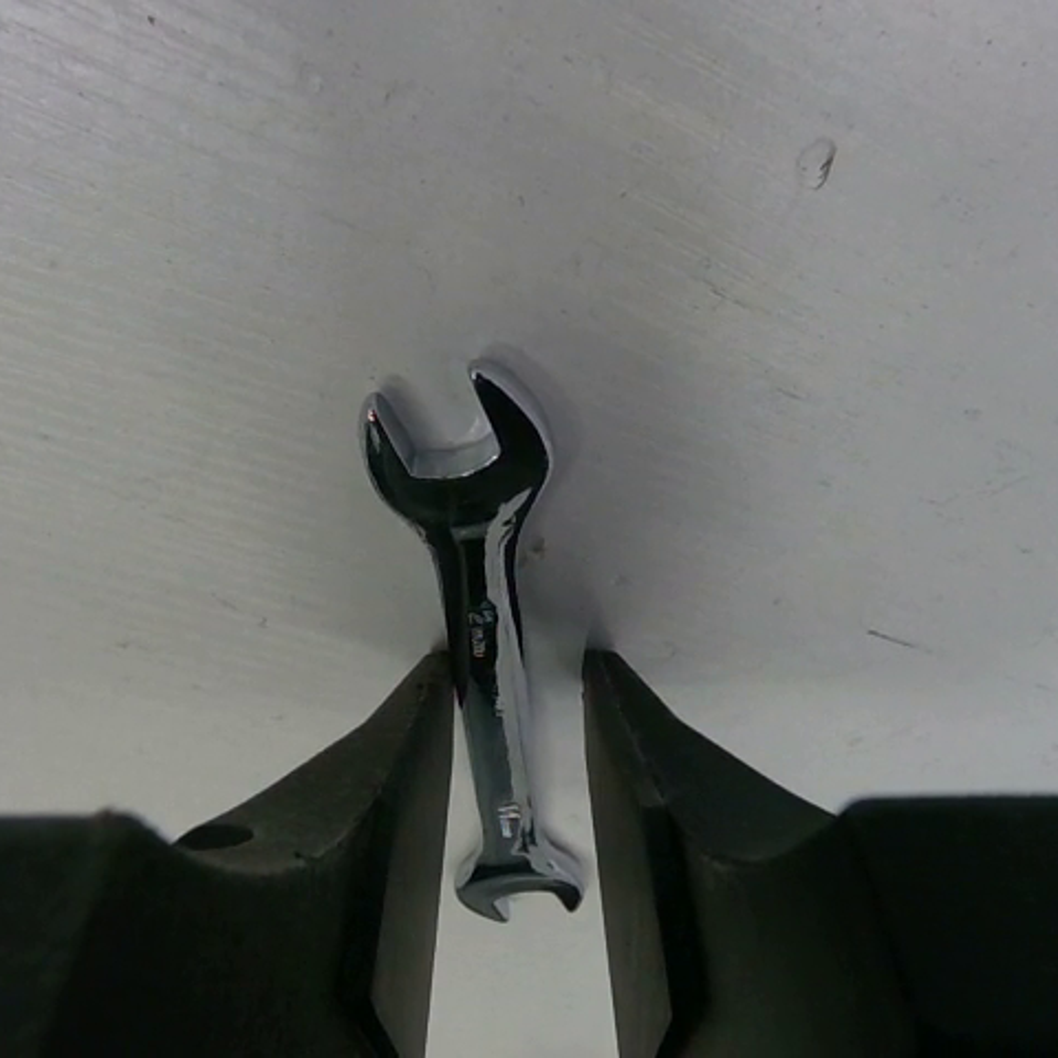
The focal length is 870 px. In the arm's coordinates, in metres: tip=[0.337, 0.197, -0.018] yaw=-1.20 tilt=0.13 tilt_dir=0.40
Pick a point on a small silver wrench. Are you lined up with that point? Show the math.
Small silver wrench: at (481, 640)
Spot straight below the gripper: (517, 671)
Gap right in the image ≈ -0.005 m
Gap up in the image ≈ 0.015 m
Image right, in the arm's axes = (cos(yaw), sin(yaw)) = (cos(-1.20), sin(-1.20)) = (0.362, -0.932)
Image up, in the arm's axes = (-sin(yaw), cos(yaw)) = (0.932, 0.362)
Move = gap right × image right + gap up × image up = -0.005 × (0.362, -0.932) + 0.015 × (0.932, 0.362) = (0.012, 0.010) m
New position = tip + move = (0.337, 0.197) + (0.012, 0.010) = (0.349, 0.207) m
Length of the move = √(0.012² + 0.010²) = 0.016 m
Lined up (within 0.02 m)? 0.016 < 0.02, so yes
